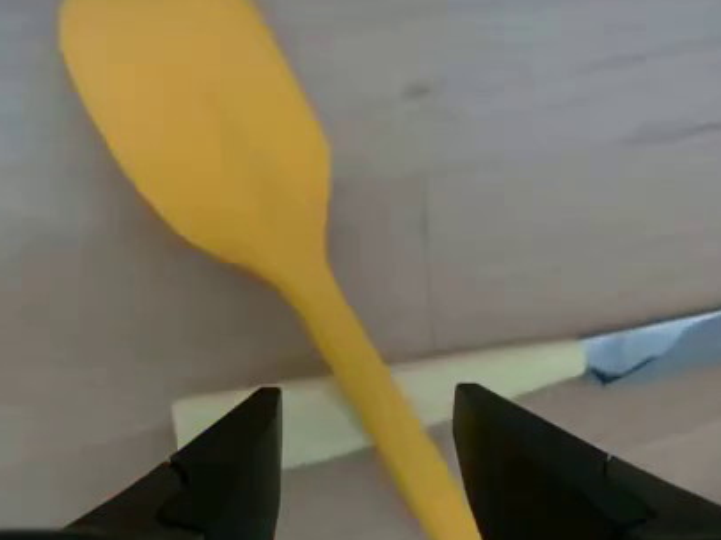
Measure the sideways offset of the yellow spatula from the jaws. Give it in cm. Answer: left 3.2
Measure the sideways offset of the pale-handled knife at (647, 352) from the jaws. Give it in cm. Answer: right 8.9
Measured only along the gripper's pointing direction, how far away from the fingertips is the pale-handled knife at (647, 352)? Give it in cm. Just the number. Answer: 5.7
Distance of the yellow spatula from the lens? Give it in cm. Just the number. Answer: 10.8
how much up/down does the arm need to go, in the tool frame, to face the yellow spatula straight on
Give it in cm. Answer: up 5.4
